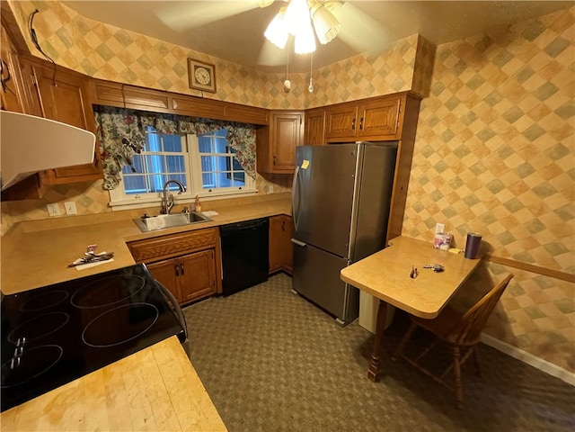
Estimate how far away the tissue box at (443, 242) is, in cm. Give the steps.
Opposite edges: (433, 240), (452, 240)
Real size ≈ 16.4 cm
Size in pixels = 452 − 433 = 19 px
Focal length ≈ 240 px
Depth = focal length × real size ÷ size in pixels = 240 × 16.4 ÷ 19 = 207.2 cm
